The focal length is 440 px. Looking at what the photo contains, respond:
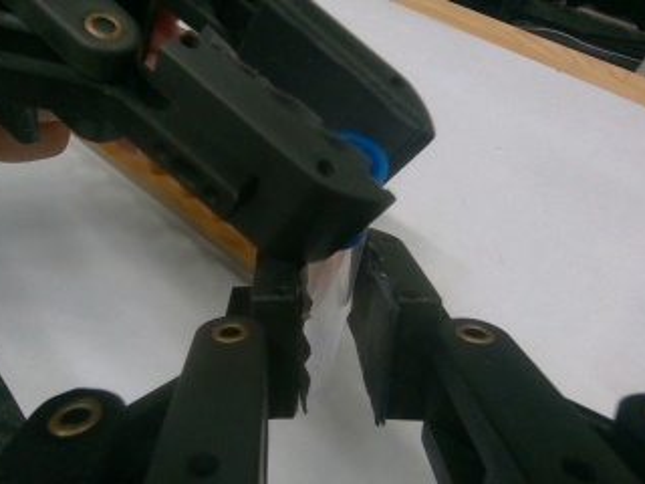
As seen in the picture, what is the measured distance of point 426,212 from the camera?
305mm

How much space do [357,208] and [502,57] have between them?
17.84 inches

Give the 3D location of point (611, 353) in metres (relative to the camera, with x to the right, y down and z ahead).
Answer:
(0.156, 0.061, 0.251)

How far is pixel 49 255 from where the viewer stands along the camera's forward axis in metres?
0.254

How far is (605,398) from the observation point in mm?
235

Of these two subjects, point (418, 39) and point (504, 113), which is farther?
point (418, 39)

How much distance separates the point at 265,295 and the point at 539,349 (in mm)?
222

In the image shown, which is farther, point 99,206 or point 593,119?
point 593,119

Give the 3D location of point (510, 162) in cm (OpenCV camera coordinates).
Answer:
(14.2, -6.0, 34.5)

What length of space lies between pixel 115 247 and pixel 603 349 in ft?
0.941

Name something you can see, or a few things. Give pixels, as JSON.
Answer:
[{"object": "clear tube", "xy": [331, 277]}]

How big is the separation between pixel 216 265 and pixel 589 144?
31.0 centimetres

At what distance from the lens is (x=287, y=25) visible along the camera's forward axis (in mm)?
85

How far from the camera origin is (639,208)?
0.326 meters

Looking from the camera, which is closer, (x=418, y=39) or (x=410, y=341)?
(x=410, y=341)

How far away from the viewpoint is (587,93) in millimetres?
416

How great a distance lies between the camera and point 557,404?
0.056 m

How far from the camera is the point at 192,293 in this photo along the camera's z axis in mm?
248
